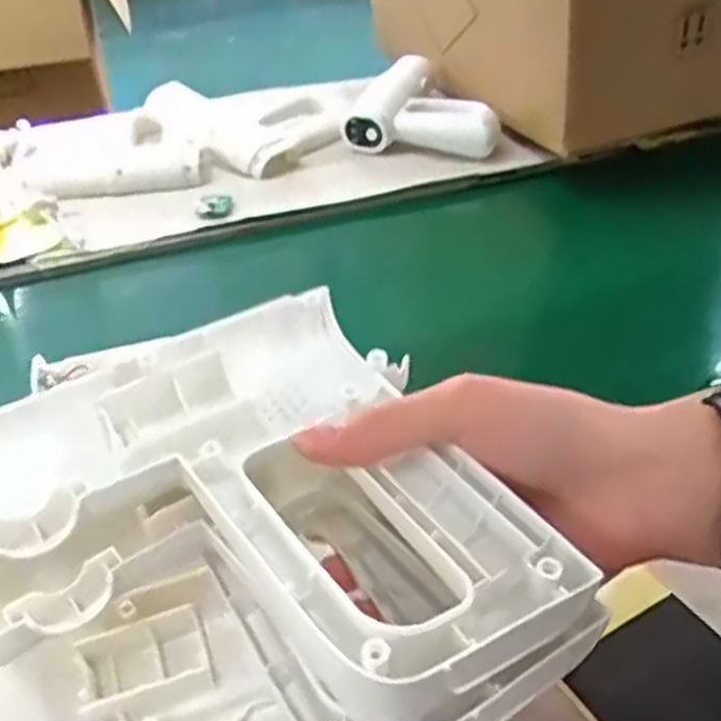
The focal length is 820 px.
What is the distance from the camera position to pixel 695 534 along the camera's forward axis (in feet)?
0.938

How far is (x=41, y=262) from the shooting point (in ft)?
2.704

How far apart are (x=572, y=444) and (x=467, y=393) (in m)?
0.041

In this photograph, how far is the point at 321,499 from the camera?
32.8 centimetres

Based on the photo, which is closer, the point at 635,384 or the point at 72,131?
the point at 72,131

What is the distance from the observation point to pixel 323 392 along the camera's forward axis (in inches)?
15.02

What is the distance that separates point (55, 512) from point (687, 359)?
3.064 feet

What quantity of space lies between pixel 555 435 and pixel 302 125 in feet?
2.445

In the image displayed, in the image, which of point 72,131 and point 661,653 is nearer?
point 661,653

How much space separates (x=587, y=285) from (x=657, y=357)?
149 mm

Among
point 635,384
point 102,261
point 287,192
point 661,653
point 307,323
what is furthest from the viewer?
point 635,384

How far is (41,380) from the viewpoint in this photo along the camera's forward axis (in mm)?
610

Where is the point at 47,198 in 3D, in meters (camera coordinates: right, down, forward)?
(-0.325, -0.168, 0.852)

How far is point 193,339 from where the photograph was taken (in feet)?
1.157

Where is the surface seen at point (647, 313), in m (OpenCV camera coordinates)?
(0.359, -0.059, 1.032)

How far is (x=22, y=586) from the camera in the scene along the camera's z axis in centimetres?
31.3

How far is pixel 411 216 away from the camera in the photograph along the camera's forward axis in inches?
37.82

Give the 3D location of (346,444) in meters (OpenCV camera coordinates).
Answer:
(-0.005, 0.030, 0.289)

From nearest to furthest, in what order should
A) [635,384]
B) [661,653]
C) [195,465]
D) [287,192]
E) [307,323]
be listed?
[195,465], [307,323], [661,653], [287,192], [635,384]

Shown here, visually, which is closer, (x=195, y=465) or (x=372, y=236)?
(x=195, y=465)

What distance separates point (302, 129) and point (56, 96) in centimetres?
74.0

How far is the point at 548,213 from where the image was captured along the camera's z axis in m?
0.948

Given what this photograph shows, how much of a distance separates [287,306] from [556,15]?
0.596 metres
